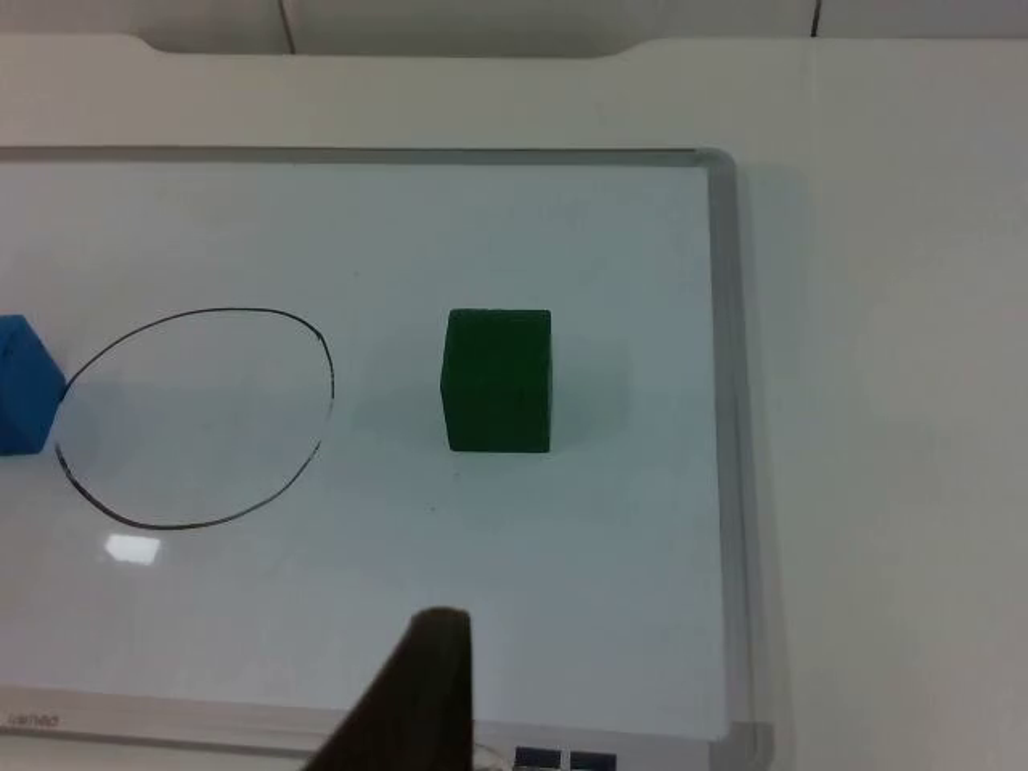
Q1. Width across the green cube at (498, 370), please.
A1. Side to side, the width of the green cube at (498, 370) is about 1.9in.

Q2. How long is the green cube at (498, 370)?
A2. Physically, the green cube at (498, 370) is about 2.6in in length.

